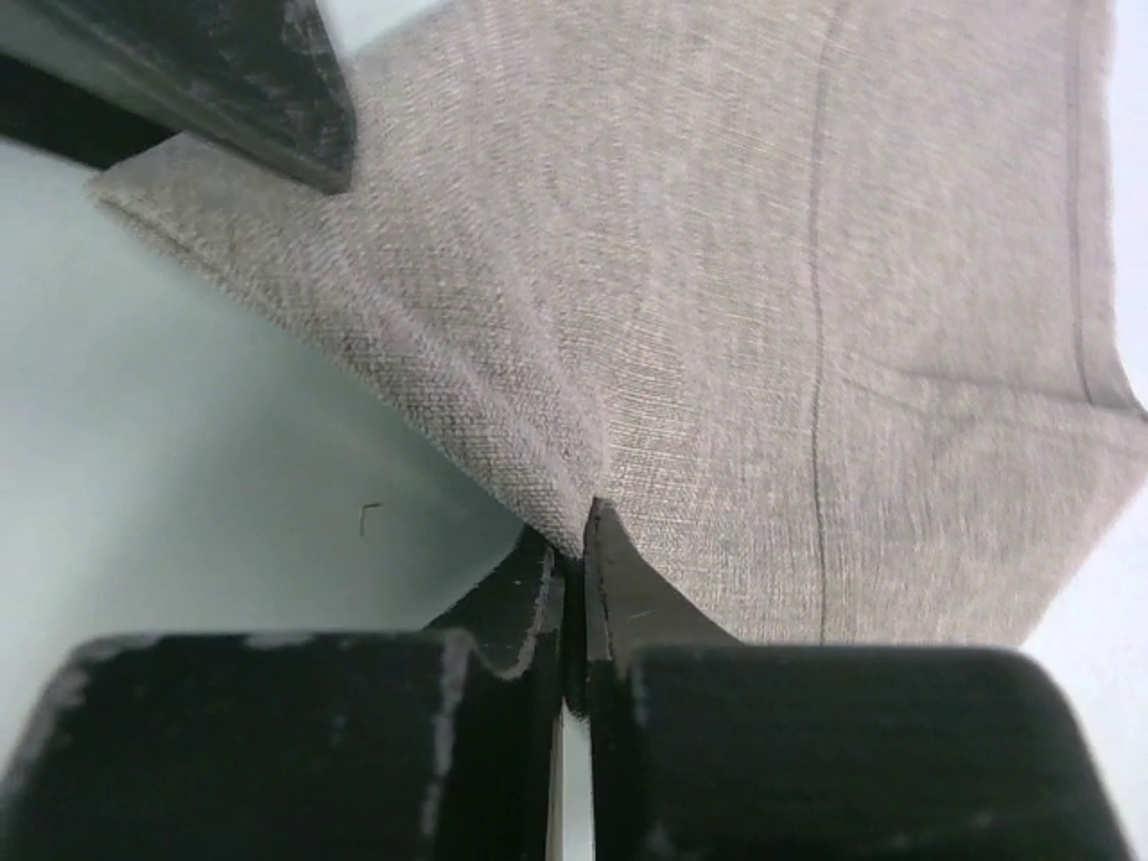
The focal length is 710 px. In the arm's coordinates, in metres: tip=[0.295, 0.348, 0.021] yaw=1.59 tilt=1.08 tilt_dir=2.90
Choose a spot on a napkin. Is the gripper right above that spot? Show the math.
Napkin: pixel (808, 269)
Going straight down, the gripper lands at: (544, 511)
Gap right in the picture: about 0.084 m
Gap up in the picture: about 0.072 m
Picture right, in the arm's axes = (cos(yaw), sin(yaw)) = (cos(1.59), sin(1.59)) = (-0.019, 1.000)
Picture up, in the arm's axes = (-sin(yaw), cos(yaw)) = (-1.000, -0.019)
Move = gap right * picture right + gap up * picture up = 0.084 * (-0.019, 1.000) + 0.072 * (-1.000, -0.019) = (-0.074, 0.083) m
New position = tip + move = (0.295, 0.348) + (-0.074, 0.083) = (0.221, 0.431) m
Length of the move = sqrt((-0.074)^2 + 0.083^2) = 0.111 m
Lined up (within 0.02 m)? 0.111 >= 0.02, so no
